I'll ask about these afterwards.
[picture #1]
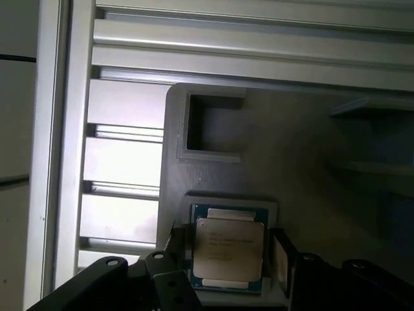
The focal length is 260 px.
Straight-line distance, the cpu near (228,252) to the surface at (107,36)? 6.4 in.
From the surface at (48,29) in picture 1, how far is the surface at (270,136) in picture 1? 6.5 in.
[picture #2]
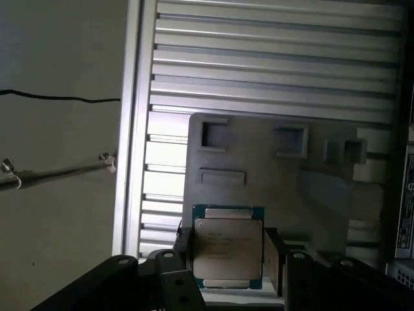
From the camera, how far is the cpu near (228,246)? 6.2 in.
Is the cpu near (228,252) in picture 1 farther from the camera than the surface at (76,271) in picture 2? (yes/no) No.
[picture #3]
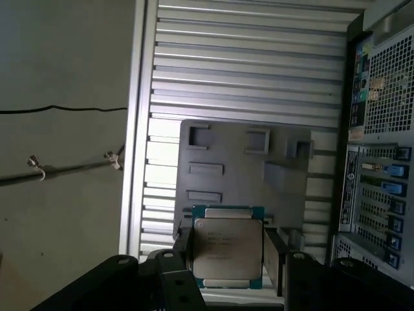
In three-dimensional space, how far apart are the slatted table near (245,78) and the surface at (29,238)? 56.3 in.
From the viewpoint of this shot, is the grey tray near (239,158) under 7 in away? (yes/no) No.
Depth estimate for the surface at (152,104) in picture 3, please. 17.1 in.
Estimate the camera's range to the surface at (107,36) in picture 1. 6.8 in.
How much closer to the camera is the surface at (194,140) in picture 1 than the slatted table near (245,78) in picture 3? 10.2 in.
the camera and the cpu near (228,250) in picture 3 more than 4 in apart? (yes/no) Yes.
